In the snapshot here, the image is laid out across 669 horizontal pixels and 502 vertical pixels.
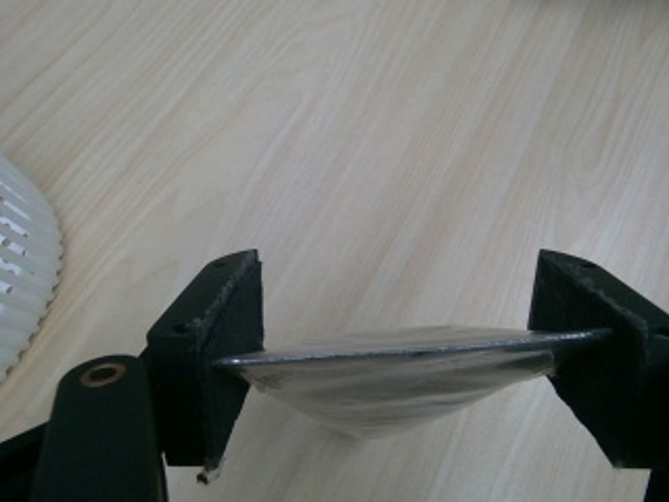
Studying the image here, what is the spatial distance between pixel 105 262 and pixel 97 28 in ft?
0.496

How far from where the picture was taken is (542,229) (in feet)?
0.761

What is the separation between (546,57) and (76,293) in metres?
0.292

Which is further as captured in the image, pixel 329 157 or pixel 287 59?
pixel 287 59

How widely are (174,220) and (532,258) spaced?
7.21 inches

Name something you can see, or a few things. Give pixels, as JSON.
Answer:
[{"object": "clear glass-like cup", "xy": [389, 381]}]

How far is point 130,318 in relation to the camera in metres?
0.218

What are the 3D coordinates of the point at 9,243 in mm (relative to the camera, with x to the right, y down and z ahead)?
(-127, -3, 184)

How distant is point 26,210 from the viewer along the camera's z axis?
7.70 inches

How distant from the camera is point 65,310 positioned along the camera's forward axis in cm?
21.9

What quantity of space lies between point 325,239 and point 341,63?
11.2 cm

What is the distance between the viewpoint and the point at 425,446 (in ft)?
0.648

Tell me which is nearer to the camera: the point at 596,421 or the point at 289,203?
the point at 596,421

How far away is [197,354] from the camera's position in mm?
70

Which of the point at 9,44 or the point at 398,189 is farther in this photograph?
the point at 9,44

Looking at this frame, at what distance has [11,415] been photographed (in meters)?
0.204

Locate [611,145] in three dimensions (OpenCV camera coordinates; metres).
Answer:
(0.157, -0.060, 0.249)

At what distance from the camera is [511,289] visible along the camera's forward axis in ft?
0.725
